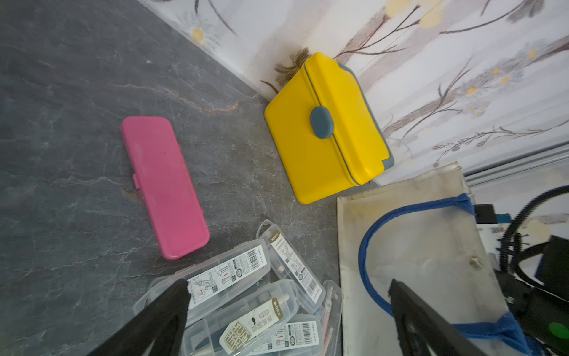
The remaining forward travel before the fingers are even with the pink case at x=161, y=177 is 0.133 metres.
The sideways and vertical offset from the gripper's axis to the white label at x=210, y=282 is 0.077 metres left and 0.086 metres down.
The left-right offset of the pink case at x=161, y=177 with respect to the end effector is 0.142 metres left.
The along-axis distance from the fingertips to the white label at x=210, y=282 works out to 0.067 metres.
